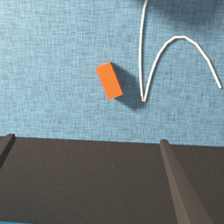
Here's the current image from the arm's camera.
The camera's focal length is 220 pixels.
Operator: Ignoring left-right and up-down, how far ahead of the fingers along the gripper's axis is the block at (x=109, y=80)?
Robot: approximately 17.5 cm
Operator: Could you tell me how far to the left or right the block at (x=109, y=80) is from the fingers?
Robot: right 1.1 cm
